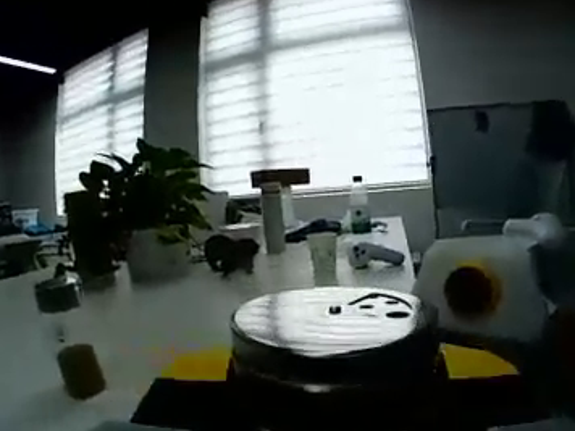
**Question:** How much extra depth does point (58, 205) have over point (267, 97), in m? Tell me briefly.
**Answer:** About 1.01 meters.

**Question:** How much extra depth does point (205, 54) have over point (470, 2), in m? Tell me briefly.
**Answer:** About 0.90 meters.

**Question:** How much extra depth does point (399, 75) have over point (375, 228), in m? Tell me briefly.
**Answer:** About 0.72 meters.

